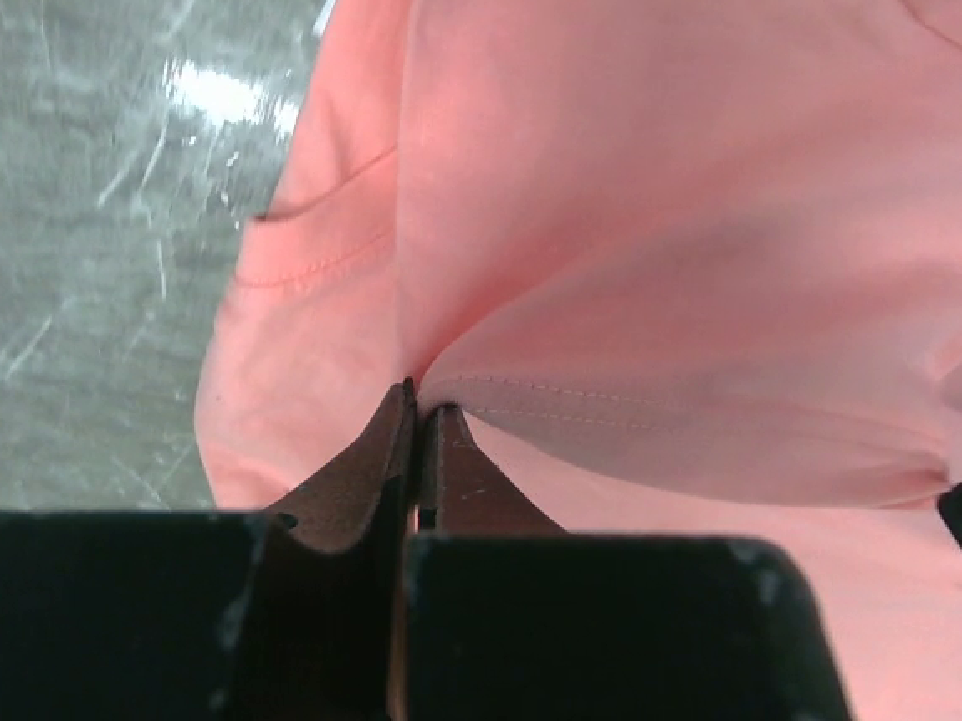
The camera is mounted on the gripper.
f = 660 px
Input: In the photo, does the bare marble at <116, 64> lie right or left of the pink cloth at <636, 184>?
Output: Left.
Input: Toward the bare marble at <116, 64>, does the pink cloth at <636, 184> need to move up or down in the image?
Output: Up.
